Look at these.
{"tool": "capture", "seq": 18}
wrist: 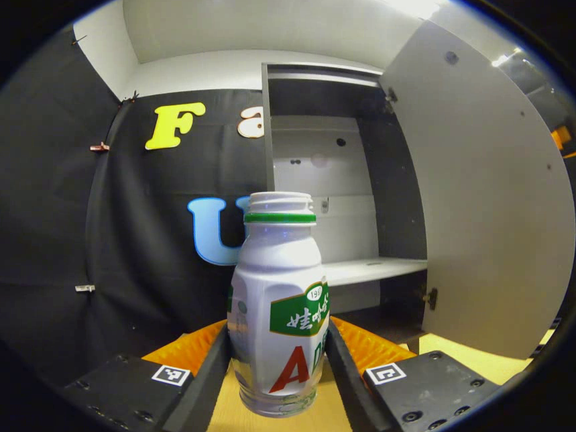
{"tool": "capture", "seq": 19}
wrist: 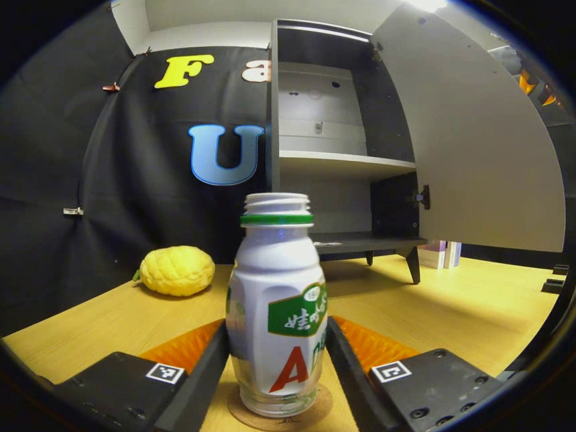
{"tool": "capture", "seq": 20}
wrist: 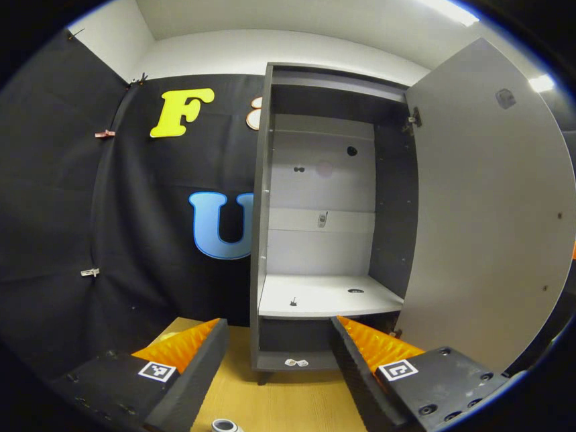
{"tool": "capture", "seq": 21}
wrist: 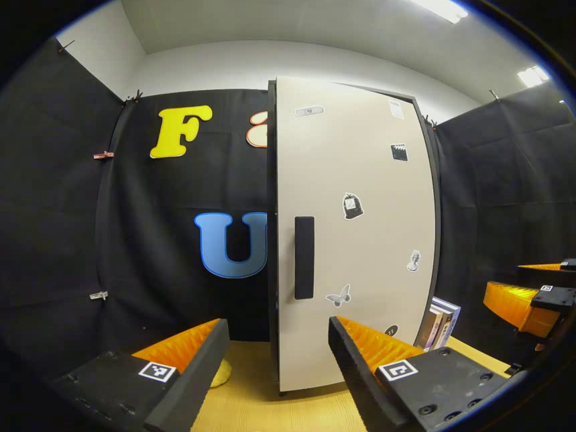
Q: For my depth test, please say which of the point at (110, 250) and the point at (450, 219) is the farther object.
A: the point at (450, 219)
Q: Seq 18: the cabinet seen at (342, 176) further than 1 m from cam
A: no
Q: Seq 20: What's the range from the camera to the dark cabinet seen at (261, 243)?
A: 0.423 m
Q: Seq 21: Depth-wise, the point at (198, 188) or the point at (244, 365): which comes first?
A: the point at (244, 365)
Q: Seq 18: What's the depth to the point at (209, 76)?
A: 0.931 m
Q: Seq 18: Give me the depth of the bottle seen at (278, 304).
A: 0.093 m
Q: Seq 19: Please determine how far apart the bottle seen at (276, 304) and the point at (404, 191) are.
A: 0.541 m
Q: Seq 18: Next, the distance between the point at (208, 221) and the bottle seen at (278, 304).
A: 0.757 m
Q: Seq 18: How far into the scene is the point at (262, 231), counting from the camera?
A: 0.102 m
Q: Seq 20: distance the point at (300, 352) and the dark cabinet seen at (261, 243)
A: 0.388 m
